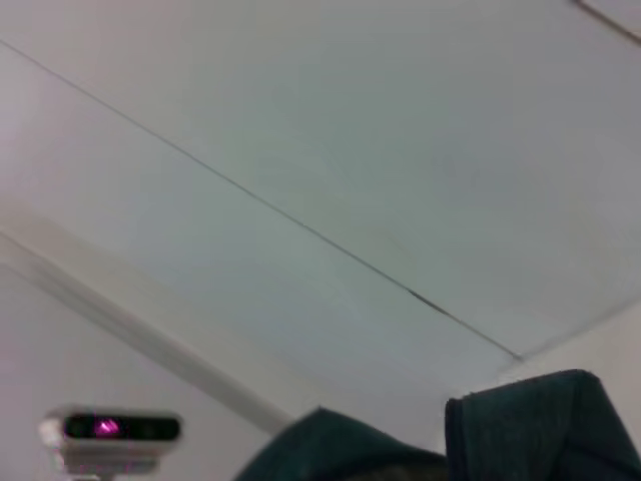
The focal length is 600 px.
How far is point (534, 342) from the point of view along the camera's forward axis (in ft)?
2.135

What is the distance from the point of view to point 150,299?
1089 millimetres

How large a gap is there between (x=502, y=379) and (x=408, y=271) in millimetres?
195

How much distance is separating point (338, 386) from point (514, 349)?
1.246ft

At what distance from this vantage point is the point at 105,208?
89.0 cm

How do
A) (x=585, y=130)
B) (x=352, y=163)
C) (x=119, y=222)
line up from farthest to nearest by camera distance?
(x=119, y=222) > (x=352, y=163) > (x=585, y=130)

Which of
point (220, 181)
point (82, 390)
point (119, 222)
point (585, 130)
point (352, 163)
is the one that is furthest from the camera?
point (82, 390)

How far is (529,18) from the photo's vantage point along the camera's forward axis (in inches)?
15.74

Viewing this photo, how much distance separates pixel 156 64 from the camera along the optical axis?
58.7 centimetres

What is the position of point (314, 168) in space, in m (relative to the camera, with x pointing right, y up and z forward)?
(-0.013, 0.072, 0.595)

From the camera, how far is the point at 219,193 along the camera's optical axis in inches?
27.89

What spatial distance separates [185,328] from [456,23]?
84.2cm

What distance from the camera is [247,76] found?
54.4 cm

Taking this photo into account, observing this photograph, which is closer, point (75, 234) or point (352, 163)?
point (352, 163)

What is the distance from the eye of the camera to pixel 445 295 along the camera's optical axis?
2.141ft

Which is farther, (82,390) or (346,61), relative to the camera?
(82,390)

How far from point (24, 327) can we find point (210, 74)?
1052 millimetres

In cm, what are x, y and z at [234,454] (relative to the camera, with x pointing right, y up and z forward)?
(-20.8, -47.6, 136.8)

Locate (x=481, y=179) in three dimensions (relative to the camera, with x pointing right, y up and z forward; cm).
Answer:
(13.0, 5.3, 51.4)

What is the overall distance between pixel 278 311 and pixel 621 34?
596mm

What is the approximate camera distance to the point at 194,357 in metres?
1.226

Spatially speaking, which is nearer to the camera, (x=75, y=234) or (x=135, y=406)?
(x=75, y=234)

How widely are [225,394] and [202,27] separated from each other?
0.979 meters
